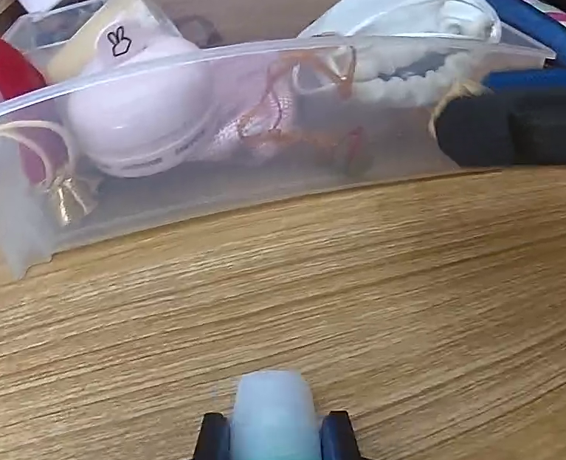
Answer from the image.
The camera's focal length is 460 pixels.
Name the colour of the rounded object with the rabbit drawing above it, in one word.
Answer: Pink
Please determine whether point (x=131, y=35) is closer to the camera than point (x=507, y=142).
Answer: no
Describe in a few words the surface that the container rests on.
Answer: A wood-grain tabletop
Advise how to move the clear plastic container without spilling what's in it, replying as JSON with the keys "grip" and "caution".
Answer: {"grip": "hold it firmly by opposite side walls", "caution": "keep it level, since it is open-topped and holds loose items"}
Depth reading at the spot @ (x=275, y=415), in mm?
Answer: about 105 mm
